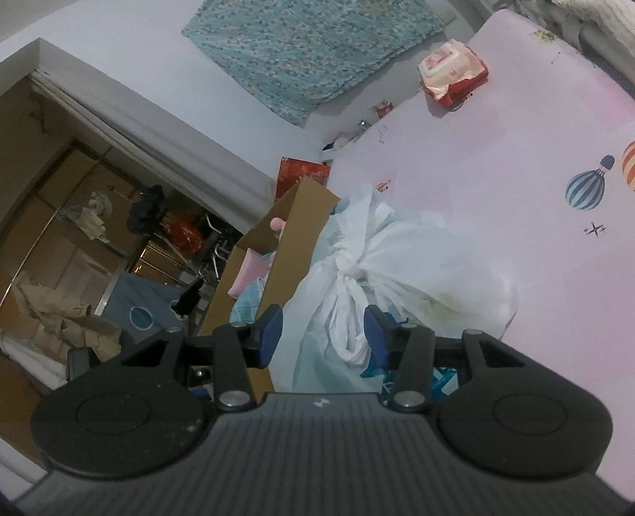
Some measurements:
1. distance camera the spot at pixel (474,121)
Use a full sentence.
In camera coordinates, the spot at pixel (474,121) has a depth of 15.3 inches.
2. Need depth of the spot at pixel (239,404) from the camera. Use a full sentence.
The estimated depth of the spot at pixel (239,404) from the camera is 2.2 inches.
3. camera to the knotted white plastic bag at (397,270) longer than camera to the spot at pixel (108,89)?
no
